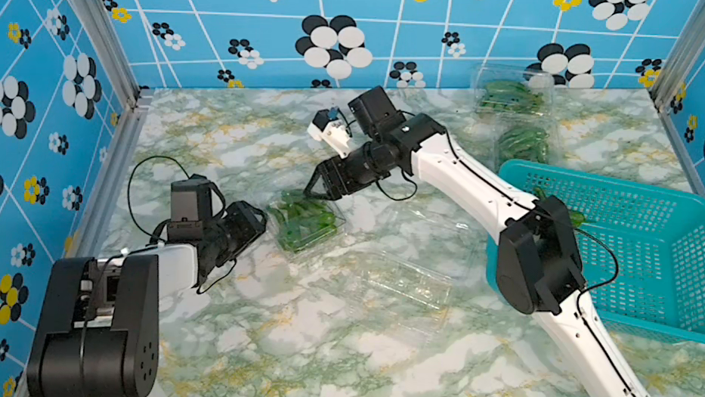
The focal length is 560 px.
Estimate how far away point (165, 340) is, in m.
0.888
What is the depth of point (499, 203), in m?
0.679
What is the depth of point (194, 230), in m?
0.775
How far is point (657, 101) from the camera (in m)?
1.241
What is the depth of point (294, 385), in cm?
84.5
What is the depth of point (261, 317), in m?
0.911
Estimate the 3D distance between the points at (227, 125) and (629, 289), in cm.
82.4
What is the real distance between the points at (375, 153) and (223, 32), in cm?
48.6
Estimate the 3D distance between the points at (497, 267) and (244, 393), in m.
0.437
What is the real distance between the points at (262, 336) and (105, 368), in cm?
44.6
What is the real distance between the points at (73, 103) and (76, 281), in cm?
65.8
